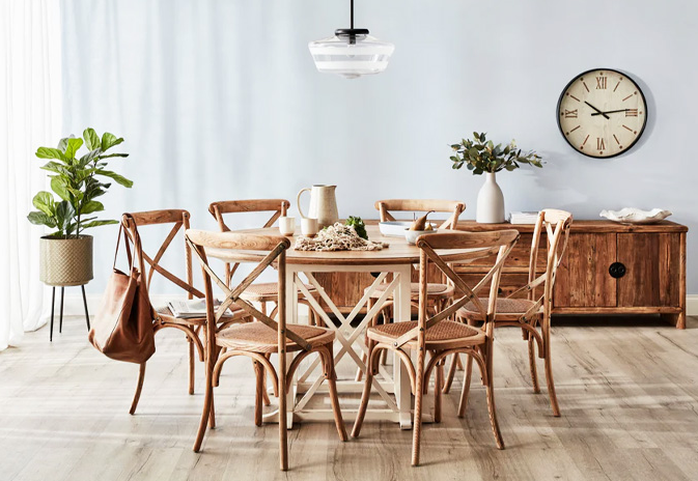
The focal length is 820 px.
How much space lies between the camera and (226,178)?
5175mm

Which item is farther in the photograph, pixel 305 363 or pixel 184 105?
pixel 184 105

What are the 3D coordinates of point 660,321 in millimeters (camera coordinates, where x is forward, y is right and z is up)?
(4991, 1886, -494)

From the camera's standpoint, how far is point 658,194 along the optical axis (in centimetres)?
514

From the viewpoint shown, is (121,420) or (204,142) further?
(204,142)

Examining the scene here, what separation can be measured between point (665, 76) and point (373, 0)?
185 centimetres

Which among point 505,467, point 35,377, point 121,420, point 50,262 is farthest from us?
point 50,262

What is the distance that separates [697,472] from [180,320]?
192 centimetres

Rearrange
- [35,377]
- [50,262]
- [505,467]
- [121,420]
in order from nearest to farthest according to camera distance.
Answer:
[505,467], [121,420], [35,377], [50,262]

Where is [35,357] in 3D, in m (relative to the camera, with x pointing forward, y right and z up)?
(4.18, -1.60, -0.59)

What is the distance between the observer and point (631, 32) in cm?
504

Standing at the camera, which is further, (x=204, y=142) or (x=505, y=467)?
(x=204, y=142)

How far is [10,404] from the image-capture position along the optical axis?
134 inches

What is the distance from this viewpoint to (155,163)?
16.9ft

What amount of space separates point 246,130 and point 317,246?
7.64 ft

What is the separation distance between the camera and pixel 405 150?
515 cm

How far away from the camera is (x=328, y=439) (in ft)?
9.83

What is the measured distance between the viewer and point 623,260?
479 cm

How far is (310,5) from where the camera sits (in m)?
5.05

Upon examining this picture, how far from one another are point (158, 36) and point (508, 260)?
2.54m

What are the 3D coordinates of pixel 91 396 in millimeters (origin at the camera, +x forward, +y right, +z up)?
(3527, -1106, -671)

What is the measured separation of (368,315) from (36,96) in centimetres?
285

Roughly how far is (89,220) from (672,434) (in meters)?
3.27
